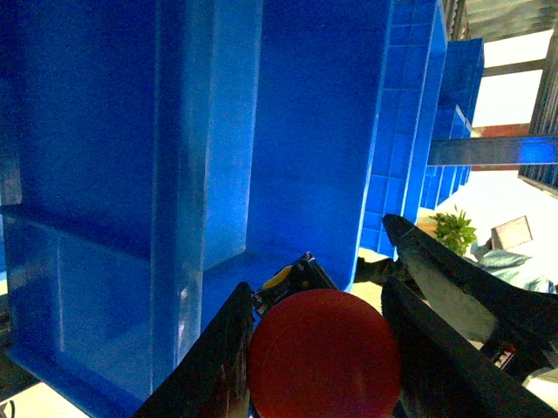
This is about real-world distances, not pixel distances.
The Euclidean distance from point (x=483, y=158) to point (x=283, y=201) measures 67.7 cm.
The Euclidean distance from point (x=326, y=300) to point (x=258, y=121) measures 41.9 cm.
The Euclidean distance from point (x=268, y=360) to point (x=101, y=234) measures 11.9 cm.
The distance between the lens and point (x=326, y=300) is 8.2 cm.
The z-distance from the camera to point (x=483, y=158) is 89.3 cm.
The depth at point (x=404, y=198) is 57.5 cm.
